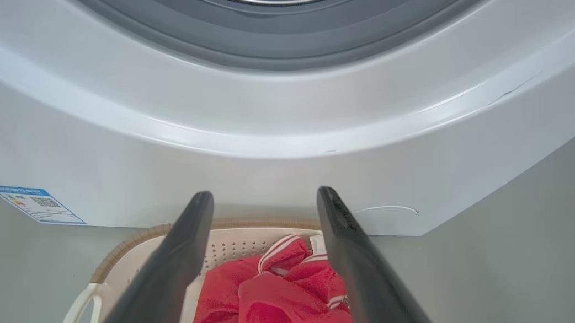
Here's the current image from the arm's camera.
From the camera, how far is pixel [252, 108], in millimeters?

It's roughly 208 millimeters from the lens.

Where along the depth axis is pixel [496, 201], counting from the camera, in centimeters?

Roughly 50.8 centimeters from the viewpoint.

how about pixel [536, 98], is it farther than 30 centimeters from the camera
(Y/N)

N.

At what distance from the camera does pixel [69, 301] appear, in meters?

Close to 0.325 meters.

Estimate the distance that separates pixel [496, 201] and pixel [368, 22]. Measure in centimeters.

approx 51.1 centimeters

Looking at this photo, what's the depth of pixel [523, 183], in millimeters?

About 541 millimeters from the camera.

